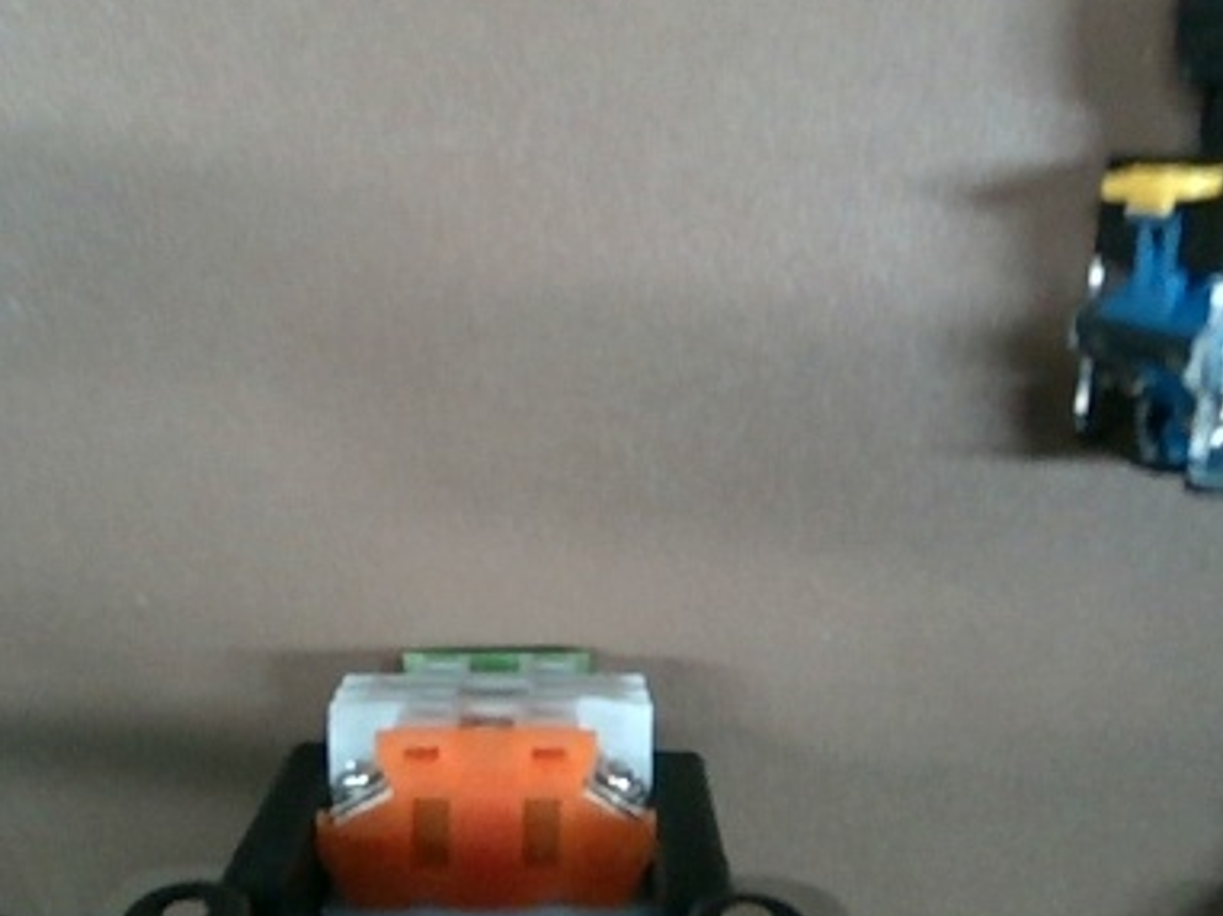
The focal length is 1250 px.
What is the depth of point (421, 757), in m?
0.136
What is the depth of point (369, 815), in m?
0.135
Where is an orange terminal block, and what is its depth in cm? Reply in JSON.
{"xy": [481, 818], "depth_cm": 13.5}
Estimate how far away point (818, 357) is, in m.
0.160
